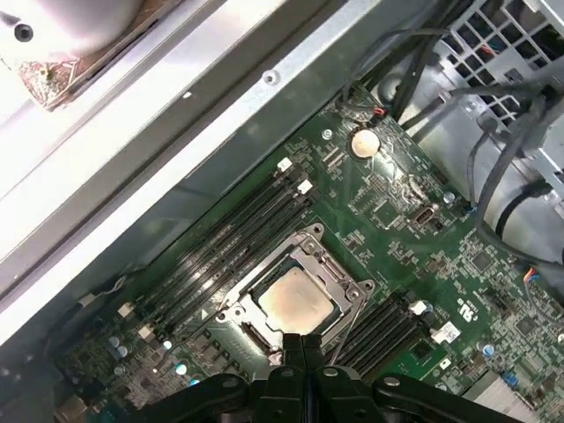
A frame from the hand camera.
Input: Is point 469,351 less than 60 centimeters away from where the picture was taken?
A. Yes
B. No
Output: A.
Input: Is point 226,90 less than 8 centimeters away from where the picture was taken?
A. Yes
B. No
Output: B.
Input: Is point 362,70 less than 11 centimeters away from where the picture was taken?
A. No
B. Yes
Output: A.
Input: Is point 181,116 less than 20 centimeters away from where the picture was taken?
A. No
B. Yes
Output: B.
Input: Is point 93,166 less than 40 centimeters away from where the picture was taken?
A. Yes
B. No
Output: A.
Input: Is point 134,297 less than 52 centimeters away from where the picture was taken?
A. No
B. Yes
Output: B.
